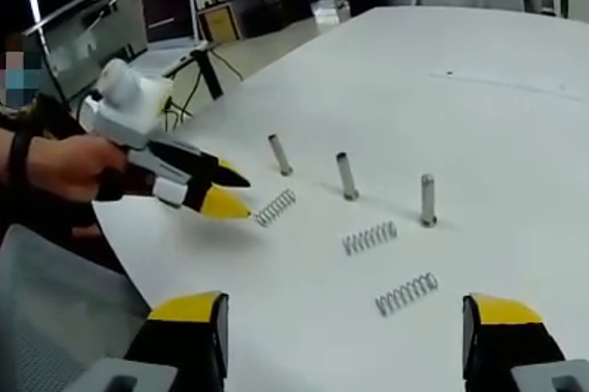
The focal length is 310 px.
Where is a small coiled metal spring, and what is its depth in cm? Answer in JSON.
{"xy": [384, 231], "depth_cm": 30.1}
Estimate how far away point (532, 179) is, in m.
0.304
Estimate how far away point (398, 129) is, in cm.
43.6
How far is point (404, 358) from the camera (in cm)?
19.9
